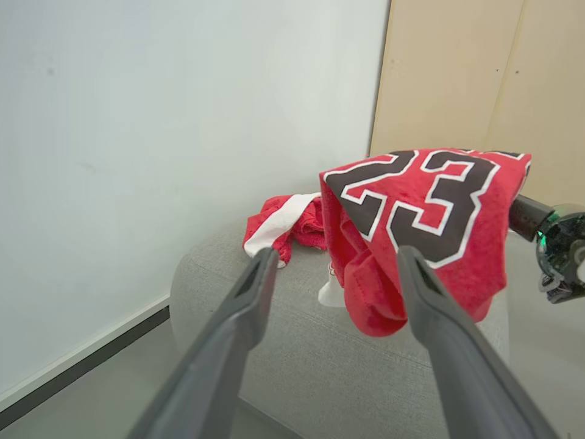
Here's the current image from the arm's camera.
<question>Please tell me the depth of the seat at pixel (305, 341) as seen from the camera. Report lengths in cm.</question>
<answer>approximately 40.3 cm</answer>
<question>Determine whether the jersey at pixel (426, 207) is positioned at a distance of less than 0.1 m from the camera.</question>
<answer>no</answer>
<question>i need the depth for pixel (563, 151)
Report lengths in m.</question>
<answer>approximately 1.125 m</answer>
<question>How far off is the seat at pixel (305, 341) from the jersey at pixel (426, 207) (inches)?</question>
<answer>approximately 12.0 in</answer>
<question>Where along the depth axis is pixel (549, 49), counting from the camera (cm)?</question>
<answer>approximately 104.7 cm</answer>
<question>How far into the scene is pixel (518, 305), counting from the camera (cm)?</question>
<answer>approximately 86.5 cm</answer>
